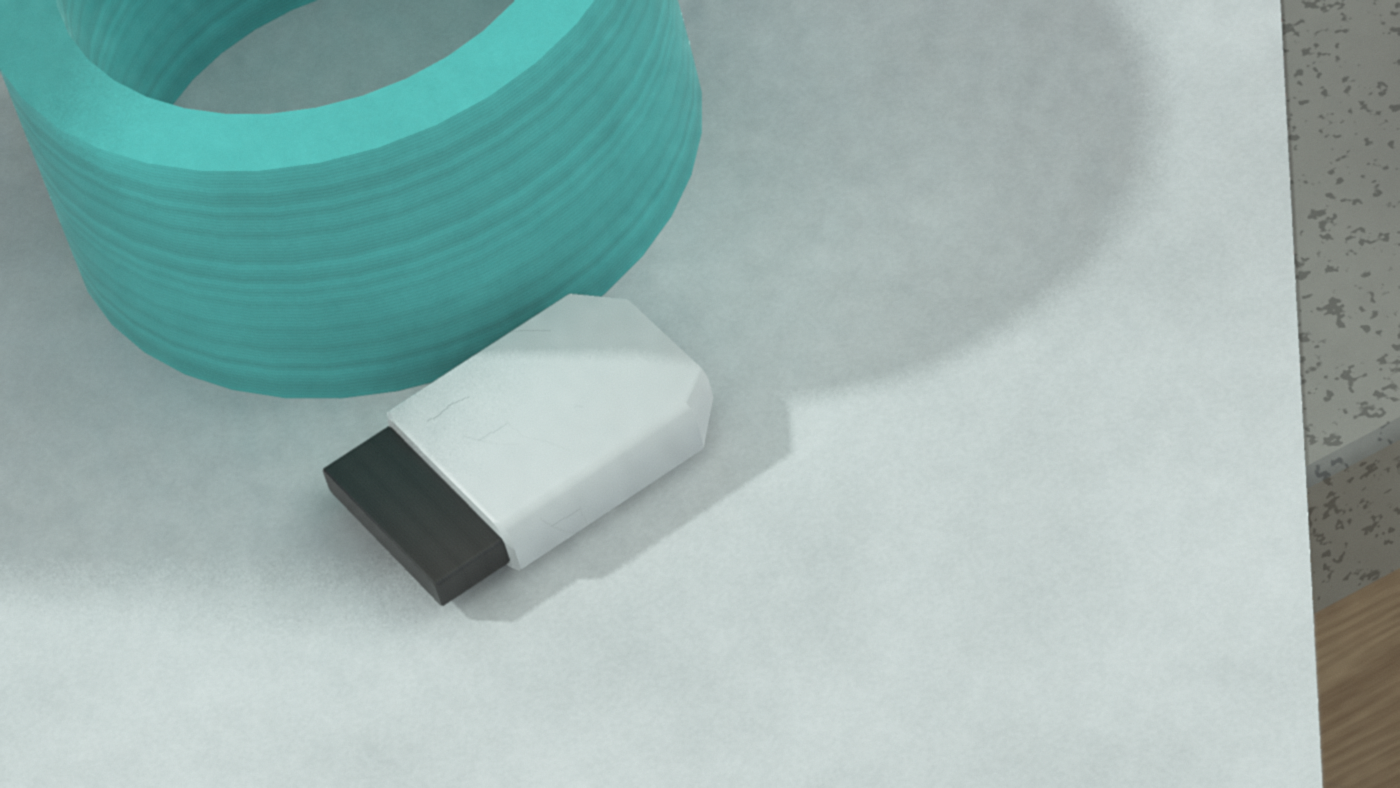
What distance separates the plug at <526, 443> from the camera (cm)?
80.2 cm

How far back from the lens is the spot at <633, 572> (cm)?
79.5 cm

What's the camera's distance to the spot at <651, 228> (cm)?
83.6 cm

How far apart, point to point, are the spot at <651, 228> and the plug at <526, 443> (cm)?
4.9 cm

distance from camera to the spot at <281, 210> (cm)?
79.9 cm

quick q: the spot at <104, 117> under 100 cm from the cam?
yep

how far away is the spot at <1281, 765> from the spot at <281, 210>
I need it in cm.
16.2 cm

